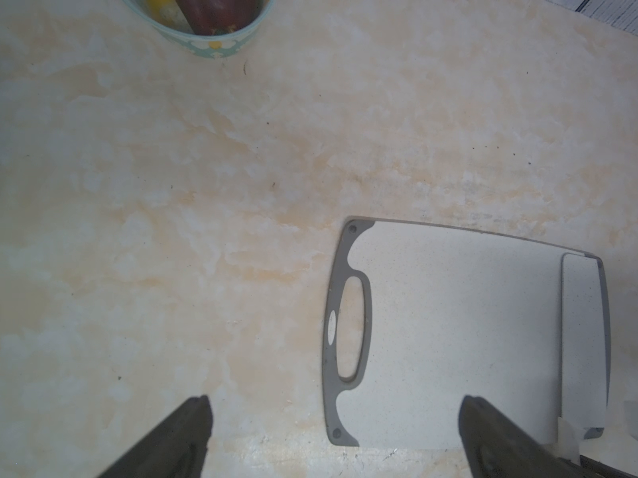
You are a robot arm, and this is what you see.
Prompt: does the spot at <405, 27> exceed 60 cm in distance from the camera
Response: No.

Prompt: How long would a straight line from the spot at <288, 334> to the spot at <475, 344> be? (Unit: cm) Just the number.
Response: 19.5

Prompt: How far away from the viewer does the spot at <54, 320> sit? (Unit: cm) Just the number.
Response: 20.4

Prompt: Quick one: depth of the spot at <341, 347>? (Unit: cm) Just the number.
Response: 24.5

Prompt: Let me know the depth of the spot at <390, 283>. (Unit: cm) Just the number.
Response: 26.0

